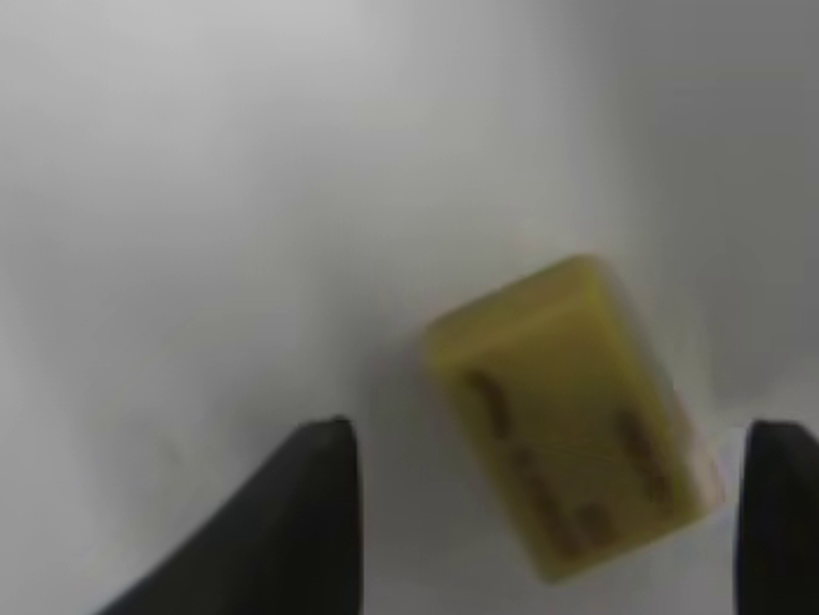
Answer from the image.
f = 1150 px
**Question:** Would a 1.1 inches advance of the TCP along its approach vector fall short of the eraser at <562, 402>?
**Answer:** No

